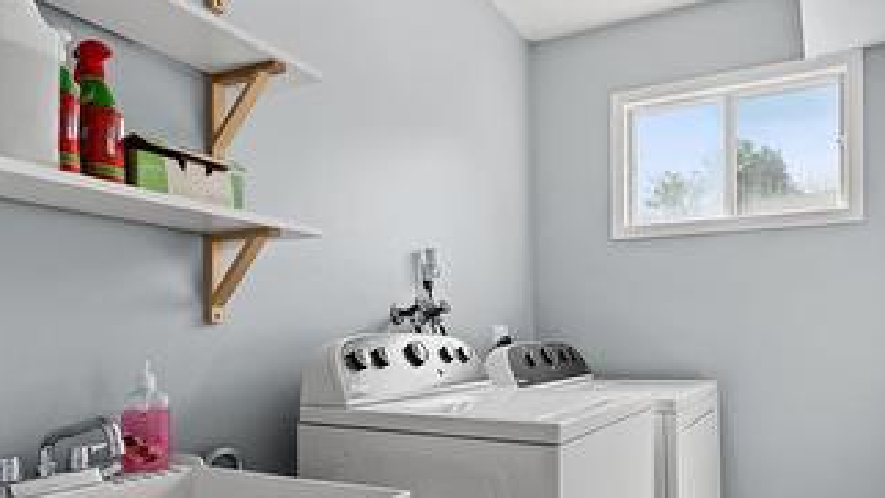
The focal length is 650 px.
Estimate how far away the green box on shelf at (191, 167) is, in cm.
118.8
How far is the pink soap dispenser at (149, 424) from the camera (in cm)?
124.3
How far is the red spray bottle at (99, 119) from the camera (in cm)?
106.9
